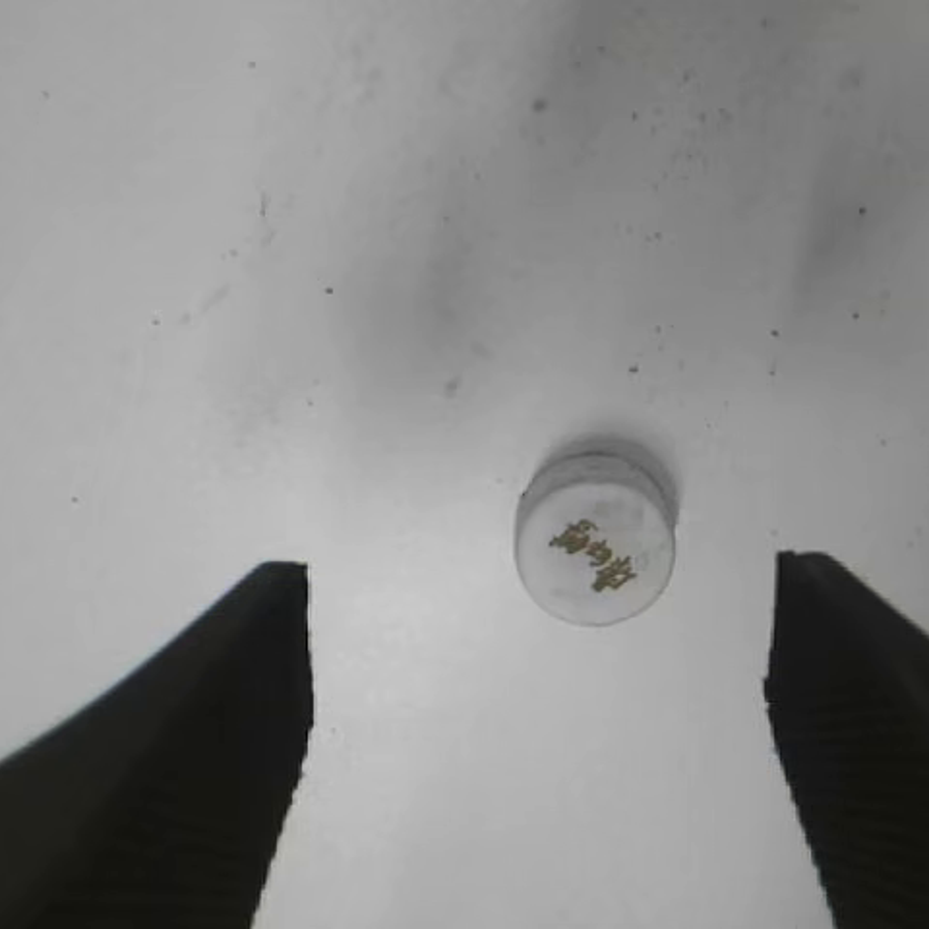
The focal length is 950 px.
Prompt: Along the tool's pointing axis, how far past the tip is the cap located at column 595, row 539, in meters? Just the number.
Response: 0.039

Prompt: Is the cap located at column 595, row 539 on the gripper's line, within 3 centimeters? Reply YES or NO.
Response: YES.

